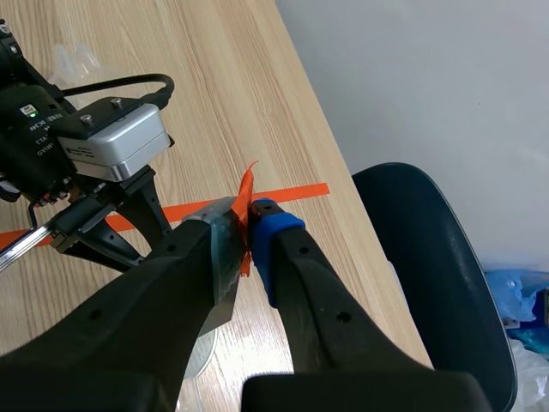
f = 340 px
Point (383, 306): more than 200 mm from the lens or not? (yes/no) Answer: Yes.
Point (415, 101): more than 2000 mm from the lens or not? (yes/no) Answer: No.
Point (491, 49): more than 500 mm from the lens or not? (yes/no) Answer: Yes.
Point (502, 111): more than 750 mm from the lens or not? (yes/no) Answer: Yes.
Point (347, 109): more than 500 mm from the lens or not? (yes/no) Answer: Yes.
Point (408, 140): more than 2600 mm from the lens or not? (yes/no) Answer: No.
